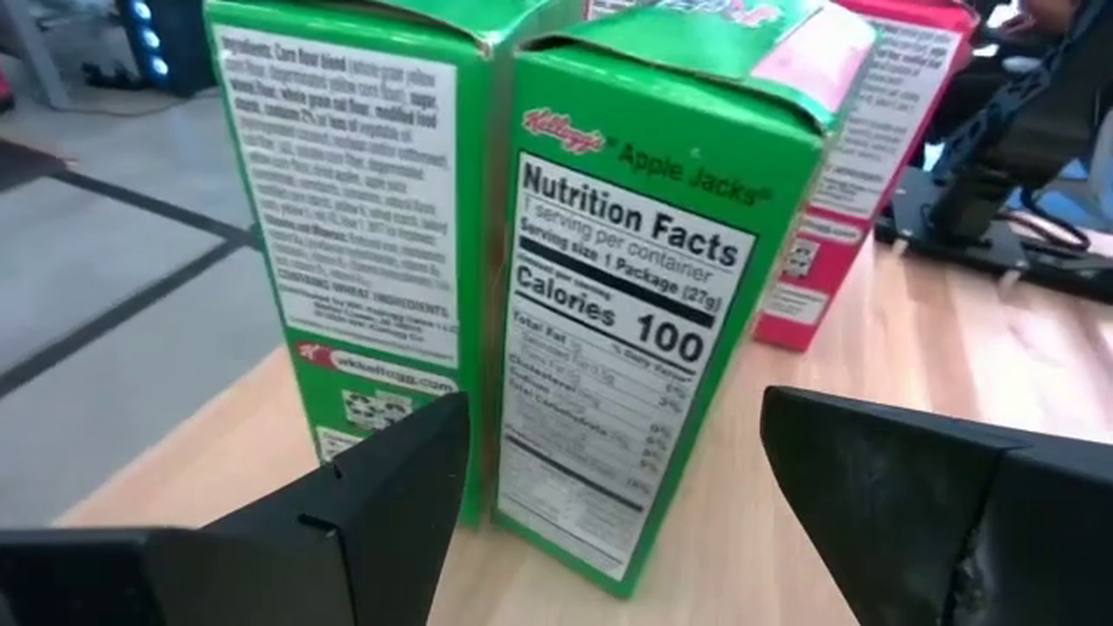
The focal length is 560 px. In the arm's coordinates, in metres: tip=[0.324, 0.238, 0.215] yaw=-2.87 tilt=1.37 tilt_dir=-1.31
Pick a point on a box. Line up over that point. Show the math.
Box: at (673, 129)
Where the gripper would land: (610, 438)
Gap right in the picture ~ -0.001 m
Gap up in the picture ~ -0.014 m (as if seen from straight overhead; perspective puts the point's pixel above the landing spot)
Picture right, in the arm's axes = (cos(yaw), sin(yaw)) = (cos(-2.87), sin(-2.87)) = (-0.963, -0.268)
Picture up, in the arm's axes = (-sin(yaw), cos(yaw)) = (0.268, -0.963)
Move = gap right * picture right + gap up * picture up = -0.001 * (-0.963, -0.268) + (-0.014) * (0.268, -0.963) = (-0.003, 0.014) m
Goal = tip + move = (0.324, 0.238) + (-0.003, 0.014) = (0.321, 0.252) m
Distance to move = sqrt((-0.003)**2 + 0.014**2) = 0.014 m
Lined up to begin with (within 0.02 m)? 0.014 < 0.02, so yes
